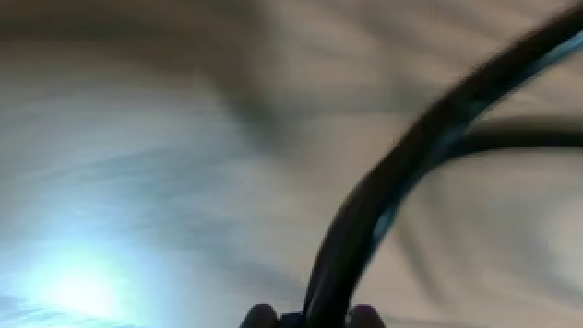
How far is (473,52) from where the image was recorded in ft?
0.507

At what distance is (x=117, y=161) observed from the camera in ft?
0.420

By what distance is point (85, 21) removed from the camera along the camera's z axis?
0.376 ft

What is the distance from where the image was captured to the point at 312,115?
142 millimetres

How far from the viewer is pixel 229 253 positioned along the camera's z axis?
5.82 inches

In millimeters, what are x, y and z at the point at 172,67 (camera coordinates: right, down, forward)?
(-25, -20, 125)

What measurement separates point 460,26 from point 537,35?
2.8 cm

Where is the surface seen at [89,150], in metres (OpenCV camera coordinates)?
(-0.041, -0.003, 0.125)

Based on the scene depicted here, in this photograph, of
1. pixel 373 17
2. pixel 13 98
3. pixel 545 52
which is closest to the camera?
pixel 13 98

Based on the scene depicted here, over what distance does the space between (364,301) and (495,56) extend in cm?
7.7

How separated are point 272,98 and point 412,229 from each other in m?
0.061

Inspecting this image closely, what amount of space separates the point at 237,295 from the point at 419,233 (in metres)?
0.055

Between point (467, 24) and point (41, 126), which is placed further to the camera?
point (467, 24)

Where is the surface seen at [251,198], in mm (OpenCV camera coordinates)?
(-9, 8, 145)

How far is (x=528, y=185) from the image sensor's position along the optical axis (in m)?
0.183

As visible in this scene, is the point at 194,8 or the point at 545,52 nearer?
the point at 194,8

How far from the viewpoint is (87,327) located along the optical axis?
140mm

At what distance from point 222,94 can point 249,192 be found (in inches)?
1.01

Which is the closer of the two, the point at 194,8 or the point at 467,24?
the point at 194,8

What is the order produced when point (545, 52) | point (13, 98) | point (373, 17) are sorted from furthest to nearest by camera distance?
point (545, 52) → point (373, 17) → point (13, 98)

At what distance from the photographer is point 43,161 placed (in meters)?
0.122

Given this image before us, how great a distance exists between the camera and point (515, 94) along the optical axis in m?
0.167

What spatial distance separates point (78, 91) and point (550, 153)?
0.138 metres
